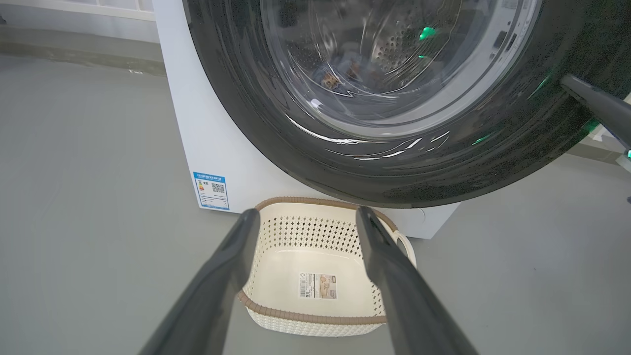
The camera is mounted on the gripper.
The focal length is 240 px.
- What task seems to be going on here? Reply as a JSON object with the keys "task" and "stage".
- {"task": "handling laundry at a washing machine", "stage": "the gripper is open and holding nothing, near the machine's round door"}
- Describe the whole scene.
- A white front-loading washing machine with a large, dark-rimmed round door stands on a grey floor, with a blue and white label on its front. Below the door is a cream plastic basket with a brown rim and a printed label inside, but no laundry in it. Two dark gripper fingers reach in from the bottom of the view, and another dark object pokes in from the right.
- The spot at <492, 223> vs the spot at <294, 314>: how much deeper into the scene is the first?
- Approximately 0.411 m
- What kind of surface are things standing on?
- A smooth grey floor
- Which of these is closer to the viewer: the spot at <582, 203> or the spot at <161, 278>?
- The spot at <161, 278>
